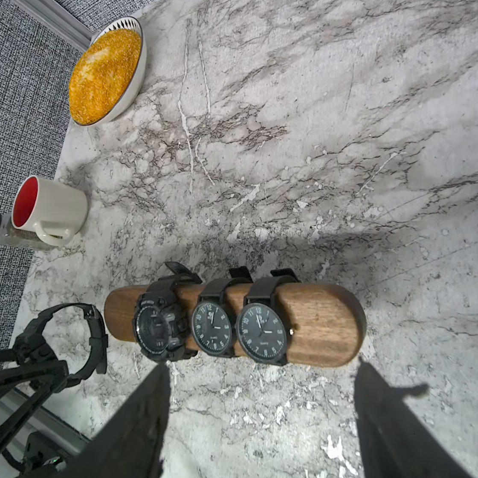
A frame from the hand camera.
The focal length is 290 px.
**At what distance from the camera does the black watch near (263, 323) appear? In centimeters, please.**
20.2 centimetres

**At what distance from the camera does the brown wooden stand near (323, 309) appear? In centimeters, please.**
19.0 centimetres

**In the left-right direction, how far is the black watch near (263, 323) from the fingers? In centimeters, please.**
0.1 centimetres to the left

**How far should you strafe to line up with the brown wooden stand near (323, 309)? In centimeters, please.**
3.9 centimetres to the right

